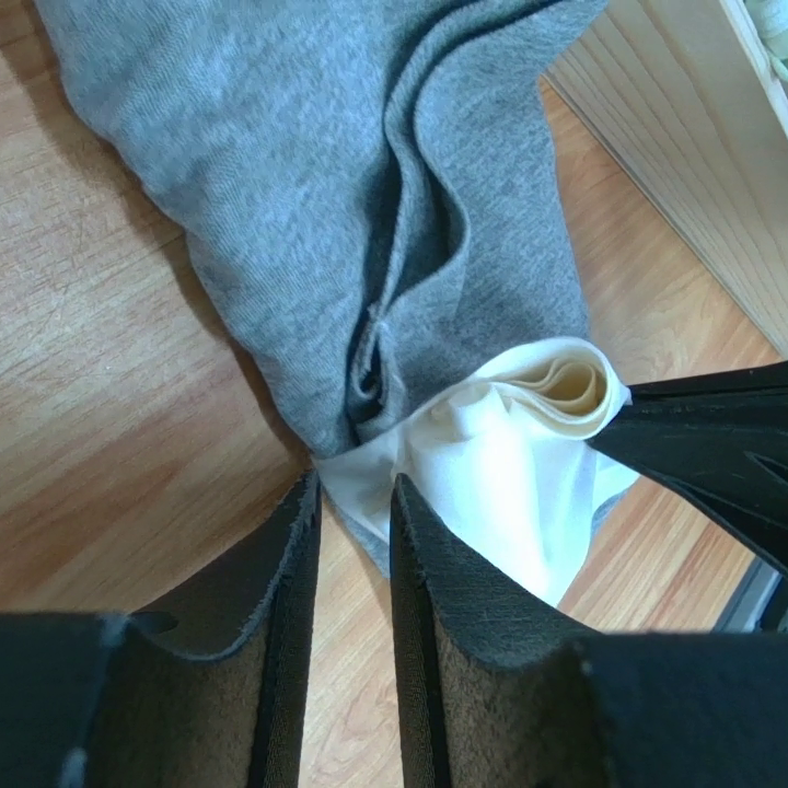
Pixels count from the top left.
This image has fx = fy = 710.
From the lens, the grey cloth at (338, 198) is about 12.9cm away.
Compared with the fingertips, the grey cloth at (338, 198) sits off to the side by 0.3cm to the left.
